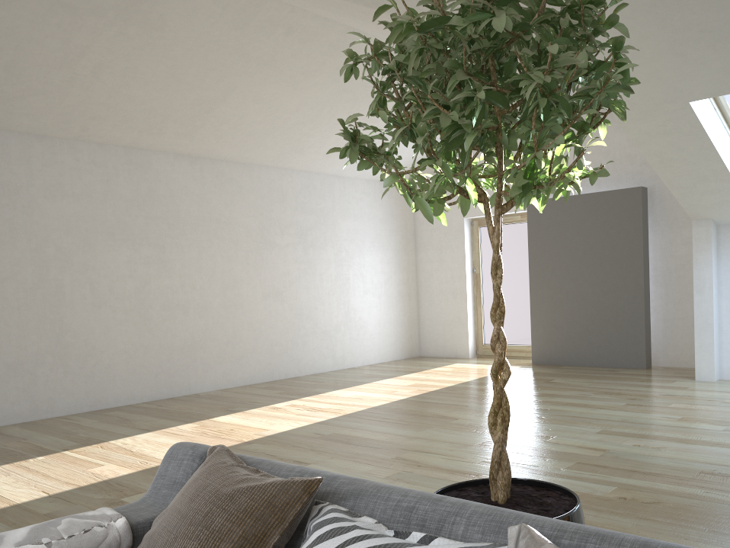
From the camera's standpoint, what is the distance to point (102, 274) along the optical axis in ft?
24.0

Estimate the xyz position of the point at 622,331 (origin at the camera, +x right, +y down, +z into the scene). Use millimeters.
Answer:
(3238, 712, 8257)

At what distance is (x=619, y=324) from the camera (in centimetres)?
828

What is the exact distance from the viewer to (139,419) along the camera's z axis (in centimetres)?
648

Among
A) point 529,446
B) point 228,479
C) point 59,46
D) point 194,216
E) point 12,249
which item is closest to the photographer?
point 228,479

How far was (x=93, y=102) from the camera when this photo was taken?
6.74 m

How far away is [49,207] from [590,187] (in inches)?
252

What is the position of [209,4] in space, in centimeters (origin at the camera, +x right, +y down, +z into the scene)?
(-129, -225, 599)

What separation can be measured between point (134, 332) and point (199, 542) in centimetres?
638

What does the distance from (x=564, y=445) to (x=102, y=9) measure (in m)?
4.89

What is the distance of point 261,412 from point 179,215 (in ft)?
9.01

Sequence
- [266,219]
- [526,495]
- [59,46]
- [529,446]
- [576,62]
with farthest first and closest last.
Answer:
[266,219] > [59,46] > [529,446] > [526,495] > [576,62]

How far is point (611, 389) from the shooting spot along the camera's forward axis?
6.69m

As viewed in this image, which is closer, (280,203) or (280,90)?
(280,90)

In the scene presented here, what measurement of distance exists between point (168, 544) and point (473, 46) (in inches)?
53.0

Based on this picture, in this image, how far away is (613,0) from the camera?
1.82 m

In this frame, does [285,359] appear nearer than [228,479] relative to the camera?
No

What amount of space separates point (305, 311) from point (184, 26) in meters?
4.15

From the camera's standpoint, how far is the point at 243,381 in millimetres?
8490

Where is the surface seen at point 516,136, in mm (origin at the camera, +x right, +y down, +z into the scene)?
(394, -358, 1764)

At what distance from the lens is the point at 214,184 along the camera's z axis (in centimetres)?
836

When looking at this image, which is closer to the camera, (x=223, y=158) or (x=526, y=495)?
(x=526, y=495)

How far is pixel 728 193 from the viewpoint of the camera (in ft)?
20.8
